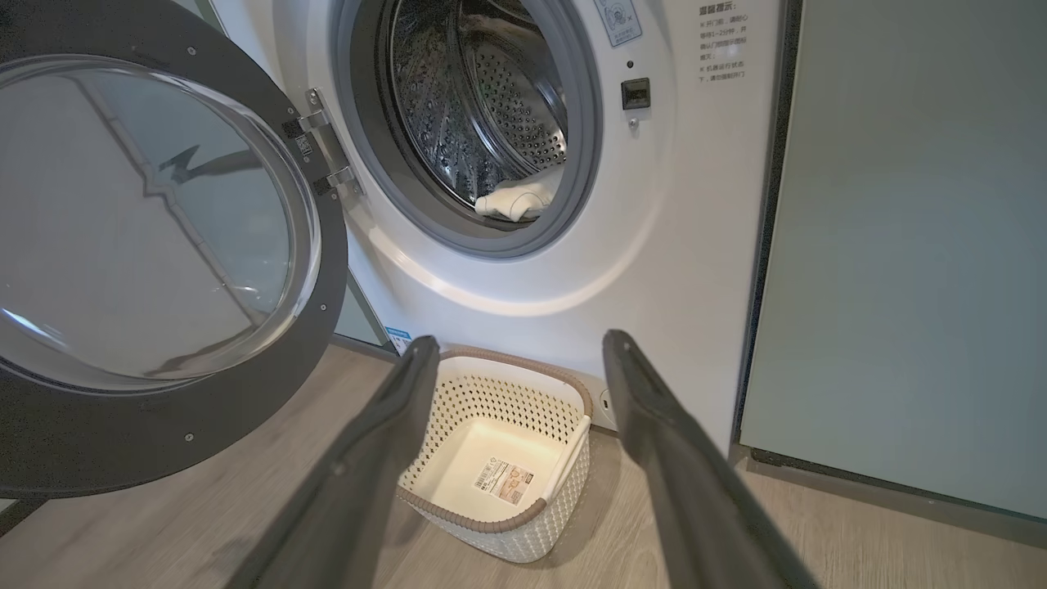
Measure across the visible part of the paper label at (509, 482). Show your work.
Actual span ≈ 7.1 cm
Endpoints: (482, 469), (525, 490)
Apparent span = √((525 − 482)² + (490 − 469)²) = 48 px
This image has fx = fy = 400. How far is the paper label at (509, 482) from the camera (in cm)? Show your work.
Depth = focal length × actual span ÷ apparent span = 400 × 7.1 ÷ 48 = 59.2 cm
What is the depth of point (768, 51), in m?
0.232
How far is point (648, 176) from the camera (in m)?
0.330
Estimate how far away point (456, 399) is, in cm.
63.7
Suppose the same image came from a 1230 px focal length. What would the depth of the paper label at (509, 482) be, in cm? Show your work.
Depth = focal length × actual span ÷ apparent span = 1230 × 7.1 ÷ 48 = 181.9 cm
